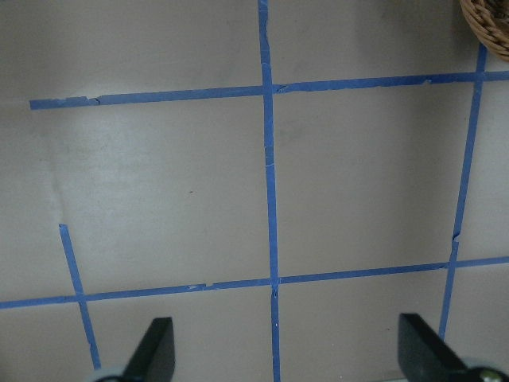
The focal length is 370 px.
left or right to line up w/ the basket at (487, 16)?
Right
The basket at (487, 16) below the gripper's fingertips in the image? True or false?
False
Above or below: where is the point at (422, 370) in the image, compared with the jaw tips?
Below
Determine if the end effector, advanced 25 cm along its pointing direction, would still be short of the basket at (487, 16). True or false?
False
